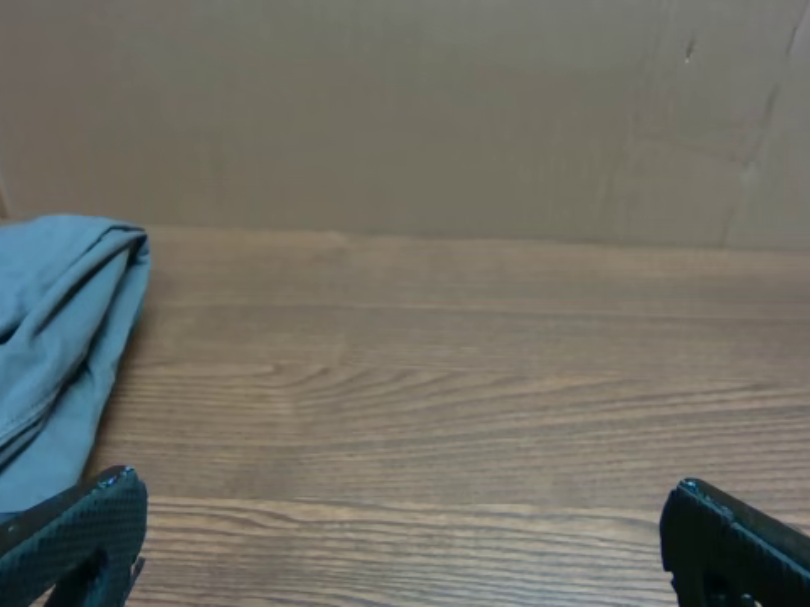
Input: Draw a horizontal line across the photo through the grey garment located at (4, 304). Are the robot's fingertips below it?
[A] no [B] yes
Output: B
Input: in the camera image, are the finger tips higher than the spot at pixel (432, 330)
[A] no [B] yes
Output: A
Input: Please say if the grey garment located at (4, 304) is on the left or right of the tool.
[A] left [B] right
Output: A
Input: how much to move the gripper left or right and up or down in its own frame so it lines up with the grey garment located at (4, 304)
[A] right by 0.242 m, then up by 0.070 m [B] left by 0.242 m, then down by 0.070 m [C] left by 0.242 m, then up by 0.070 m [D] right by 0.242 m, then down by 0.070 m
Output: B
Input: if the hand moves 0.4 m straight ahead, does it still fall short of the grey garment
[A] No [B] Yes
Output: A
